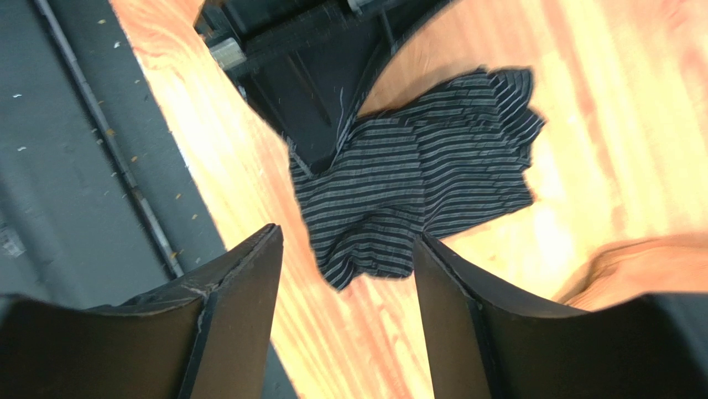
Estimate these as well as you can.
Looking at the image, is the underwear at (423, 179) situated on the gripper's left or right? Right, I think.
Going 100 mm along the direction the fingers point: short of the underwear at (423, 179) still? No
